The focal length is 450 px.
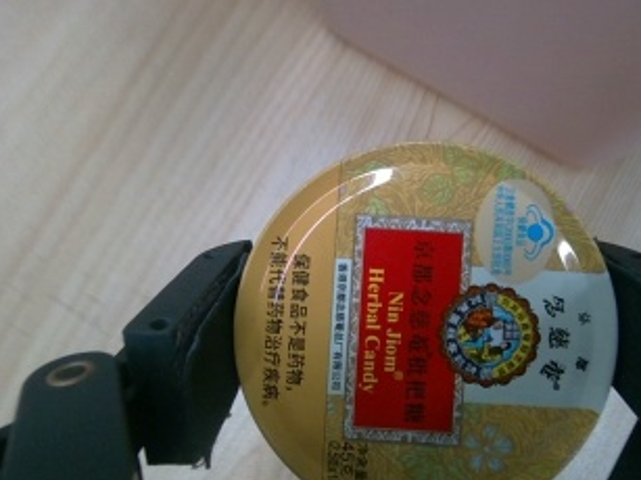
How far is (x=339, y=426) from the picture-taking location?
0.246 feet

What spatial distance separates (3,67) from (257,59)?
0.120 metres

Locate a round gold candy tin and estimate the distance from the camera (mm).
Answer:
(426,326), 74 mm

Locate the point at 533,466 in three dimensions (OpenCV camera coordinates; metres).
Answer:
(0.035, 0.037, 0.071)

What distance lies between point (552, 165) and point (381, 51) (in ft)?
0.292

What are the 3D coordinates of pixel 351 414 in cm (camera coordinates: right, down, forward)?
(0.5, 2.9, 7.5)

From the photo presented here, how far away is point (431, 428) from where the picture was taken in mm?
73

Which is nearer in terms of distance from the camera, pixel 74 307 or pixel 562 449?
pixel 562 449

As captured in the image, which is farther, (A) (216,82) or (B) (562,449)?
(A) (216,82)

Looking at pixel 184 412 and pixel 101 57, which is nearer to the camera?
pixel 184 412

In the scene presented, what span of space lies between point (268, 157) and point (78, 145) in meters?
0.088

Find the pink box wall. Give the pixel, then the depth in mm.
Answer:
[594,63], 125 mm

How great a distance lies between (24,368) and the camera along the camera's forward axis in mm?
209

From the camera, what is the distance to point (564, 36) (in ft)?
0.401

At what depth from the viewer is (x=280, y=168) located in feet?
0.667

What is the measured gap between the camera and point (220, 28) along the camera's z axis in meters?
0.214

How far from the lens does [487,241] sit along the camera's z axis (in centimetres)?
7.3

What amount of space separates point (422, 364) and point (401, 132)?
0.469 ft

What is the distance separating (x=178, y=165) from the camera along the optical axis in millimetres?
210
